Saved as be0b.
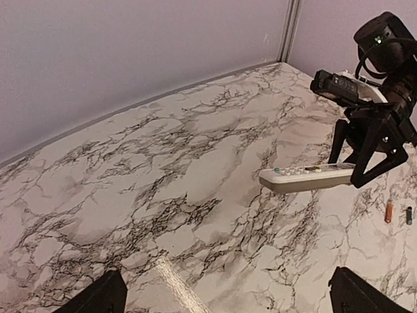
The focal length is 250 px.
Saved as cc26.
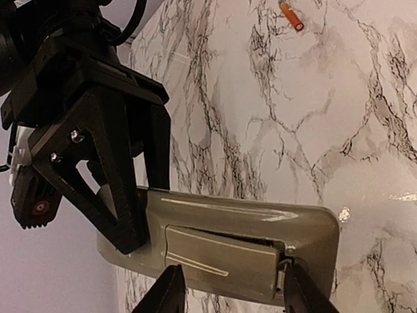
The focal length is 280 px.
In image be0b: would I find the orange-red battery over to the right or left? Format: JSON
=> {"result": "right"}
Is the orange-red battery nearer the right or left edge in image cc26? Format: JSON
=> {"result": "right"}
